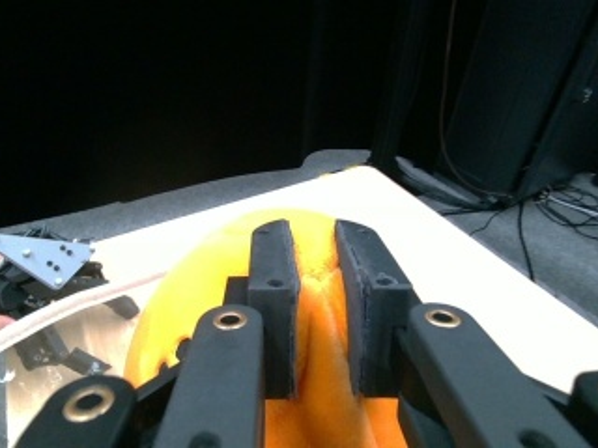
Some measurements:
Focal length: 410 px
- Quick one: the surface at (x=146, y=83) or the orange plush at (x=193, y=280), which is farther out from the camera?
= surface at (x=146, y=83)
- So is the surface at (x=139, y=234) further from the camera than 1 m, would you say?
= No.
